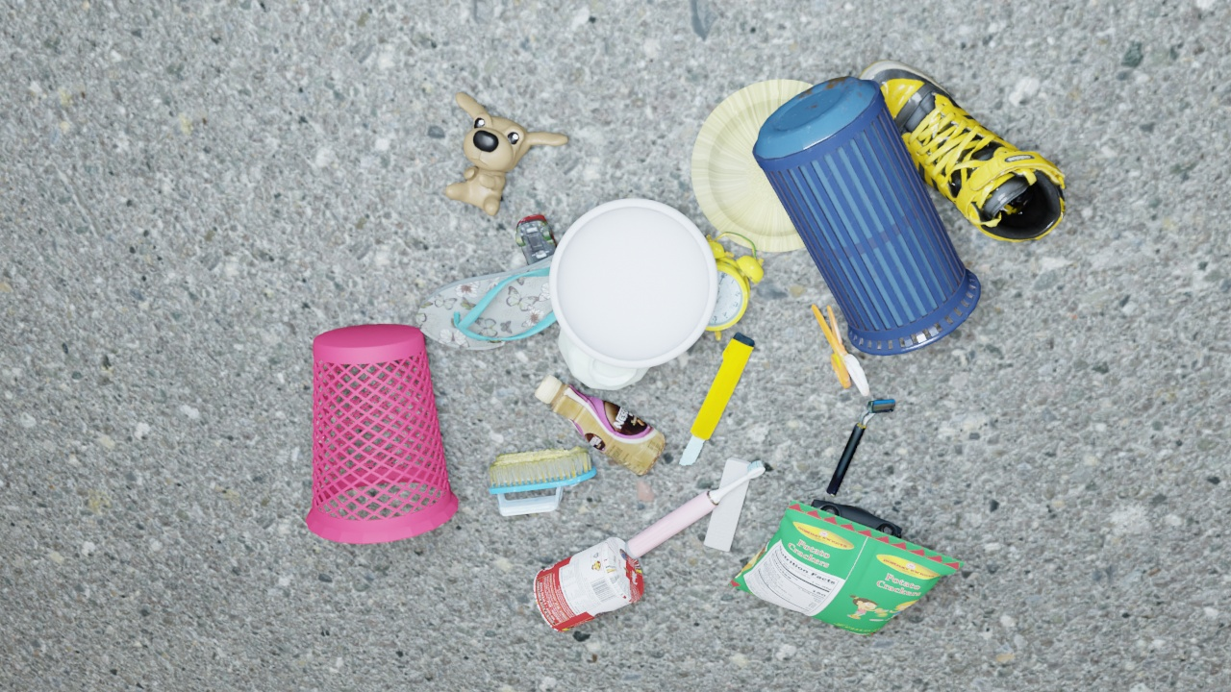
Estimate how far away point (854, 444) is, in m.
1.037
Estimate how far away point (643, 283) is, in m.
0.907
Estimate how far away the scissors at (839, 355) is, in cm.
96.9
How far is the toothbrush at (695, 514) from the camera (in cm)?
110.3
